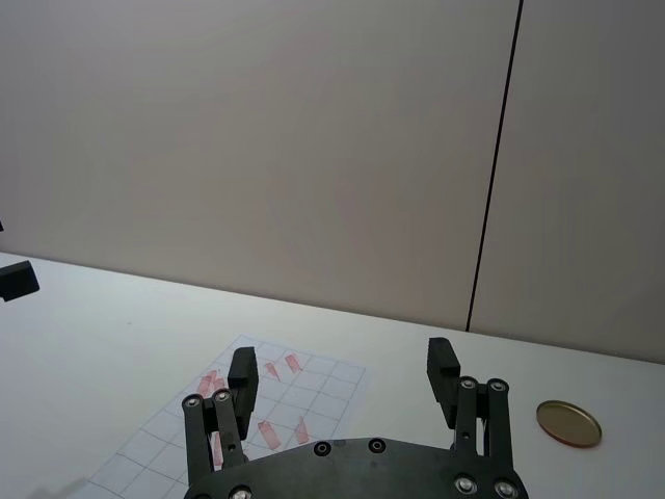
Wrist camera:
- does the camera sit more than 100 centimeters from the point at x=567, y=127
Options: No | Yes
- No
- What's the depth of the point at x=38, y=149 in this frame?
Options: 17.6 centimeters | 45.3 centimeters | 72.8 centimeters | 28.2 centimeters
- 72.8 centimeters
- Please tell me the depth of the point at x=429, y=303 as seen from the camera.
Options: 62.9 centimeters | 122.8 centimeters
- 62.9 centimeters
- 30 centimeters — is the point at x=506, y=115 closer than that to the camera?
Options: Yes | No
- No
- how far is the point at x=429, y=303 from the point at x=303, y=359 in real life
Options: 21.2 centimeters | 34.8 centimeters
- 21.2 centimeters
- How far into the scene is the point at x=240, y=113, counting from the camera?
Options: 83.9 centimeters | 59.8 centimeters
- 59.8 centimeters
